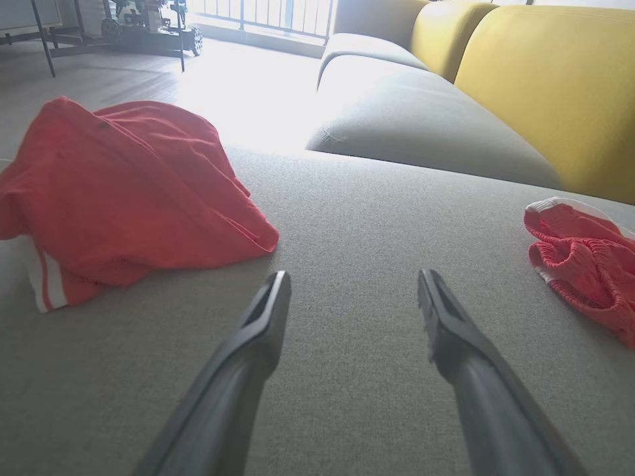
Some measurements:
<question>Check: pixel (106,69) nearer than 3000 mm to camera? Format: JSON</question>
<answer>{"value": true}</answer>
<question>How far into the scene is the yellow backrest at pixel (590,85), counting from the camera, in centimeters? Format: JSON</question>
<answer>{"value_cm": 66.0}</answer>
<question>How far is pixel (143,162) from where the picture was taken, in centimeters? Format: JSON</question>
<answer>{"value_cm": 23.9}</answer>
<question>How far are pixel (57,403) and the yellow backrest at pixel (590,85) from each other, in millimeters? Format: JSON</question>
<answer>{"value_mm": 989}</answer>
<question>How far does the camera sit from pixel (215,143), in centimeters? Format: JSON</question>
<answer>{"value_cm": 28.5}</answer>
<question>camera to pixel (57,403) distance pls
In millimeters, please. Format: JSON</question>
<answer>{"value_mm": 169}</answer>
